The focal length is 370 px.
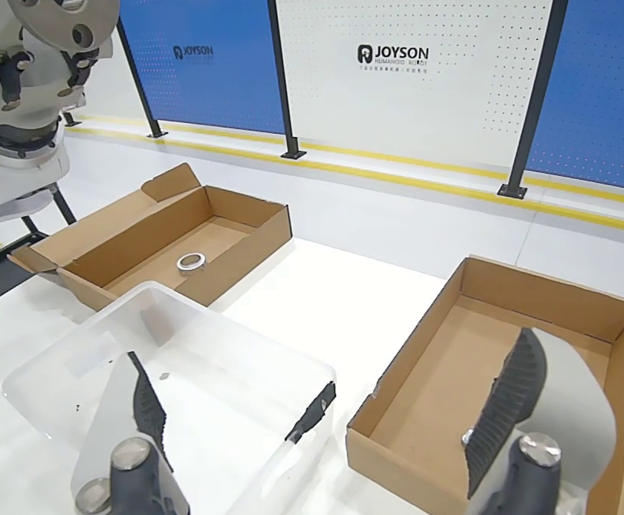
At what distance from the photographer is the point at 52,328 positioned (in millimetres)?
557

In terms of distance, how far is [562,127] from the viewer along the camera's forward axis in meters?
1.692

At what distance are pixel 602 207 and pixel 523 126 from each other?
0.556 metres

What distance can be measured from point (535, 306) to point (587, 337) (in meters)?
0.075

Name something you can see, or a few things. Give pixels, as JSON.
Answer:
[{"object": "metal ring", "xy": [191, 259]}]

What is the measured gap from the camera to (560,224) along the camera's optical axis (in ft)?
5.509

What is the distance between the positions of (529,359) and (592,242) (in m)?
1.891

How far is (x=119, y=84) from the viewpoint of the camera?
317.6 centimetres

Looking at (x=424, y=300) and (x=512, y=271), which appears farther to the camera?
(x=424, y=300)

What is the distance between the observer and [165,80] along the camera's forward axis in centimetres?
276.6

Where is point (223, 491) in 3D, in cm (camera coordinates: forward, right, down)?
(33.4, -8.9, 22.8)

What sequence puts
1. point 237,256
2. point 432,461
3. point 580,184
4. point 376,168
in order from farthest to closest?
point 376,168, point 580,184, point 237,256, point 432,461

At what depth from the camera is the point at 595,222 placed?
166.9 centimetres

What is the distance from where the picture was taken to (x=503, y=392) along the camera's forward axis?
0.288 feet

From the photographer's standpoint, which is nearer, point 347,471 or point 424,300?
point 347,471

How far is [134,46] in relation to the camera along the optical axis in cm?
274.2

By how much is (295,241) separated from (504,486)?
24.93 inches

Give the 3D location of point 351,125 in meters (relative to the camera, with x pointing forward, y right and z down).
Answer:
(2.263, 0.217, -0.750)
